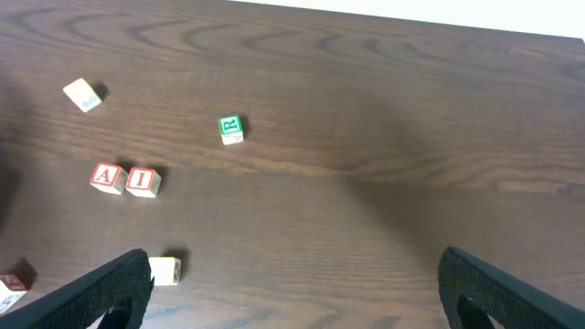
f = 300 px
depth offset the spot at pixel [287, 90] relative to the spot at pixel [39, 288] (cm) = 14
the spot at pixel [501, 289] z distance from camera (cm) = 7
the spot at pixel [547, 228] distance from lens (cm) = 44
